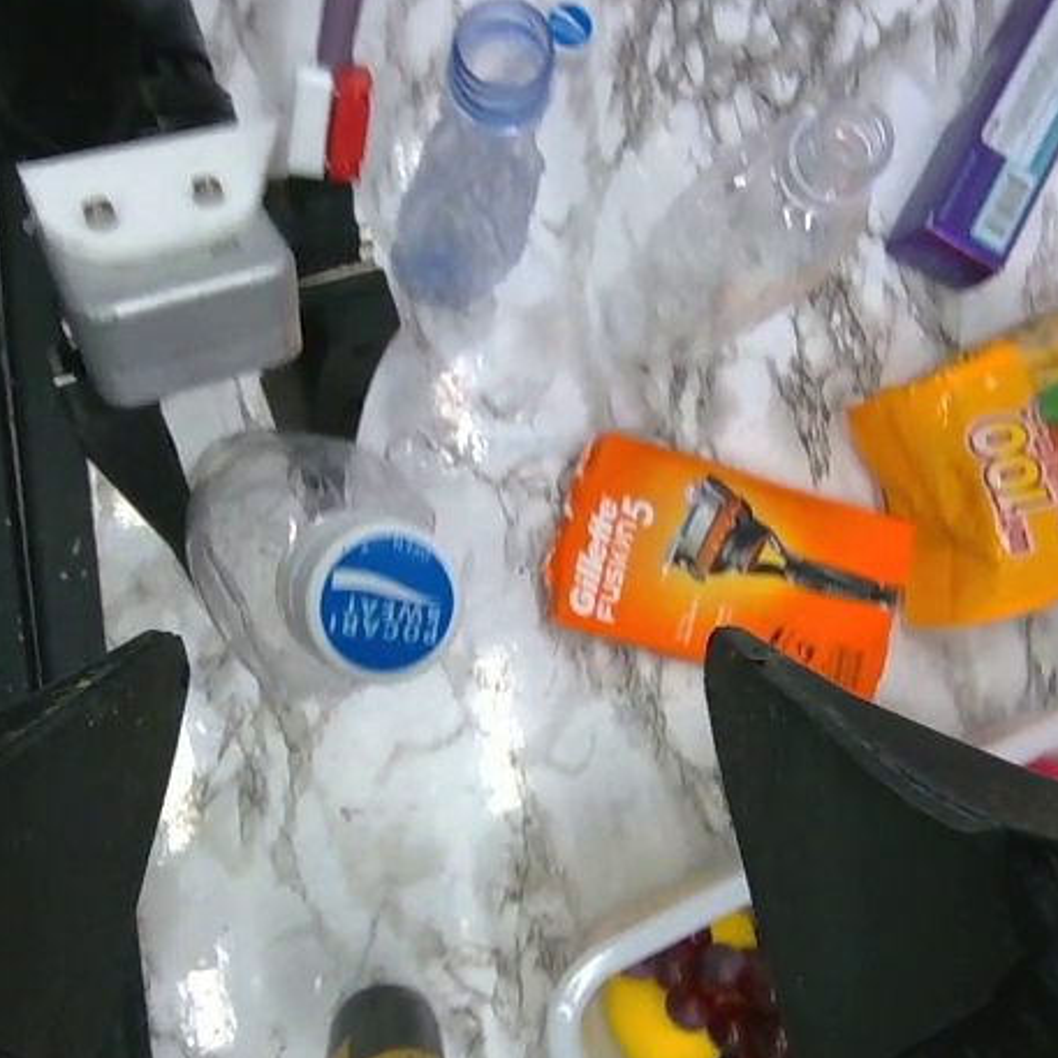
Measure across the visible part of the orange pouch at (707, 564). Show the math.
Physical size ≈ 18.0 cm
Endpoints: (565, 521), (891, 620)
Apparent size = √((891 - 565)² + (620 - 521)²) = 341 px
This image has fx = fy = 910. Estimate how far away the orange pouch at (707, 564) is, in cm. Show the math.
Distance from the camera = focal length · physical size / apparent size = 910 · 18.0 / 341 = 48.0 cm
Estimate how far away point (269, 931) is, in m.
0.452
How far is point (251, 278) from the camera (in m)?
0.166
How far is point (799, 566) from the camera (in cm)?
46.8
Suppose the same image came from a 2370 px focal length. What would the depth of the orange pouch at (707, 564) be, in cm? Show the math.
Distance from the camera = focal length · physical size / apparent size = 2370 · 18.0 / 341 = 125.1 cm
